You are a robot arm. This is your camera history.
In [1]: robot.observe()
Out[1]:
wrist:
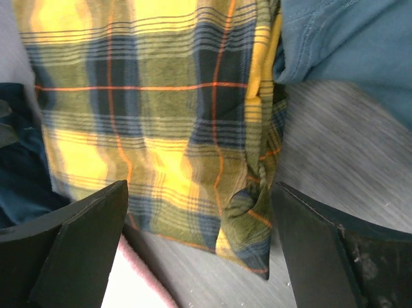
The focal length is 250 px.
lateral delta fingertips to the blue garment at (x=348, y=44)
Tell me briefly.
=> Estimate: 3.2 inches to the right.
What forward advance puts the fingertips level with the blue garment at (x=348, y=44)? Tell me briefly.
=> Around 2.0 inches forward.
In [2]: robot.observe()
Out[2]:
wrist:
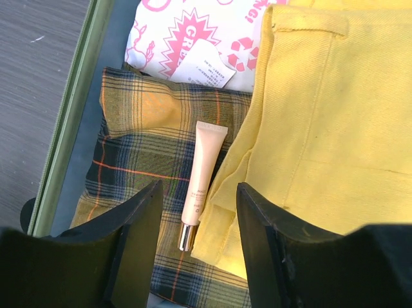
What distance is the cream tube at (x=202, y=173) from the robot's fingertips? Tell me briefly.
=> 3.4 inches, roughly.
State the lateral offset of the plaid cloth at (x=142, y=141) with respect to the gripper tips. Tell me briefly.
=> About 2.2 inches to the left.
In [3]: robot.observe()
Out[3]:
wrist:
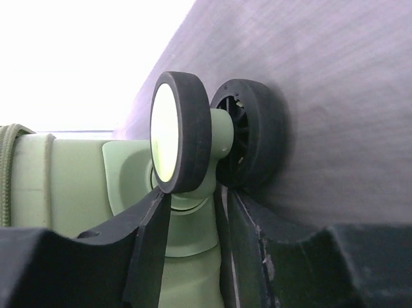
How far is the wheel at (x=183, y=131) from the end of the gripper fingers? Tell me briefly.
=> Around 2.3 inches to the wheel at (x=183, y=131).
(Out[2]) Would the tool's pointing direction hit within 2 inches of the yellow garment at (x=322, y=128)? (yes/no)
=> no
